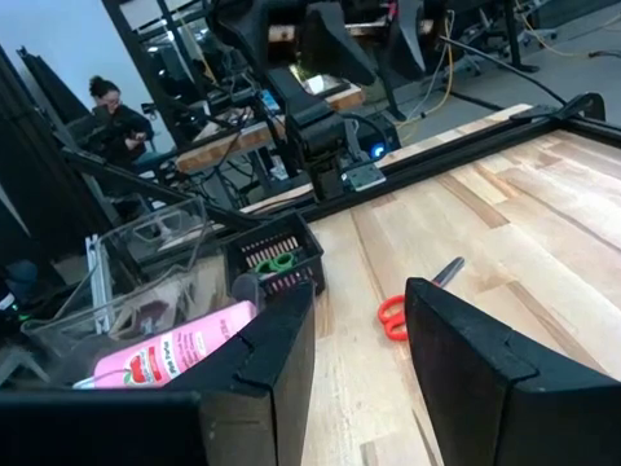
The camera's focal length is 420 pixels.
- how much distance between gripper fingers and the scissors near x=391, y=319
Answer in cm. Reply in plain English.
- The straight-line distance between the gripper tips and the scissors near x=391, y=319 is 30.6 centimeters.
